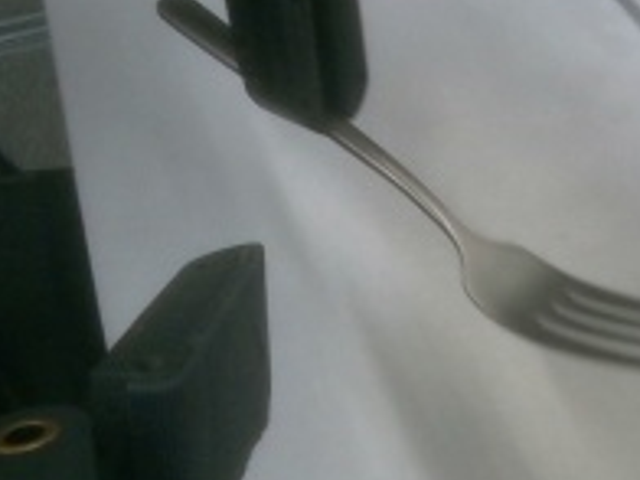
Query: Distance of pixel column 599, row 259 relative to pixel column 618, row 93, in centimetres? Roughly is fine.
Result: 8cm.
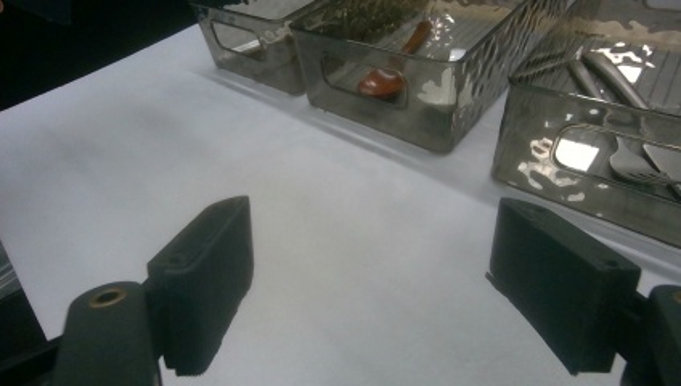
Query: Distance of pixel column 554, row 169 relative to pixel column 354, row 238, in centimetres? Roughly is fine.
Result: 13cm.
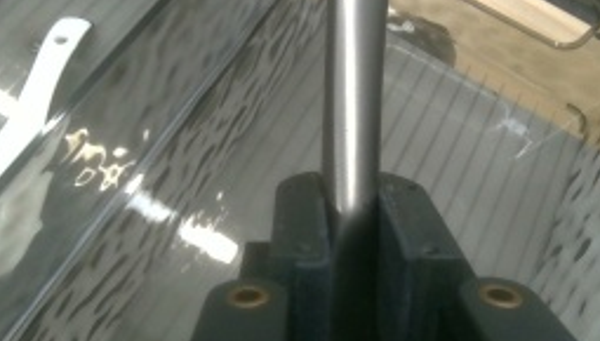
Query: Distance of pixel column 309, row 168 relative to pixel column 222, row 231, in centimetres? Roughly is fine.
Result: 5cm.
